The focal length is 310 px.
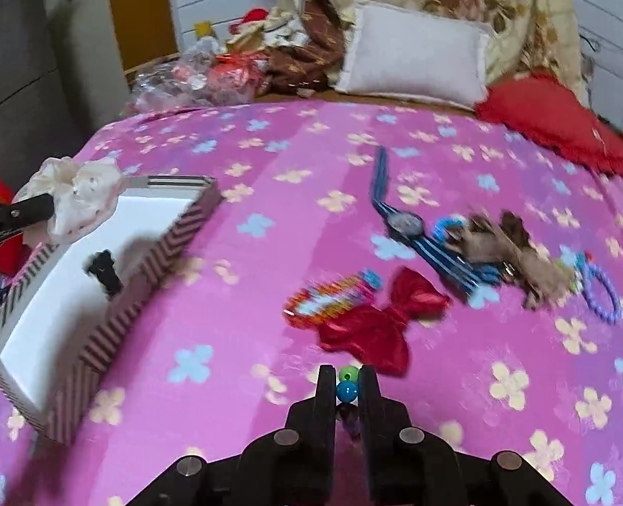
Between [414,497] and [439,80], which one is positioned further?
[439,80]

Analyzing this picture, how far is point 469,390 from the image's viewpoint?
0.629 feet

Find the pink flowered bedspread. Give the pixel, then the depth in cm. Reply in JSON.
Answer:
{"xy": [515, 393], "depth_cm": 18.3}

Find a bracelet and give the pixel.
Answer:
(348, 387)

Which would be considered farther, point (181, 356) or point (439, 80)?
point (439, 80)

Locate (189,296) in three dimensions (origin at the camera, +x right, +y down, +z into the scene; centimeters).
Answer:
(-11.6, 3.8, 28.0)

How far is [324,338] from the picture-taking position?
0.226 metres

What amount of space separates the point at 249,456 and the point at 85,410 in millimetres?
243

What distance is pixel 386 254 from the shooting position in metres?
0.295

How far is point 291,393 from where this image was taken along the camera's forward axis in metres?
0.207

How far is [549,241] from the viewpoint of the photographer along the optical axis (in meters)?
0.295

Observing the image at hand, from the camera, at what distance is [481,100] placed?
0.682 meters

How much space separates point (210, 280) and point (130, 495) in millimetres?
207

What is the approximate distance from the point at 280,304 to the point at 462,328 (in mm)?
154

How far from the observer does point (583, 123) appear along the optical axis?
45.0 cm

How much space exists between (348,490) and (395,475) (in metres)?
0.134

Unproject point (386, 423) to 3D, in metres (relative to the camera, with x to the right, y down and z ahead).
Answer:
(0.021, 0.049, 0.079)

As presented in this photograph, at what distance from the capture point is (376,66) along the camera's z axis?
74.2 cm
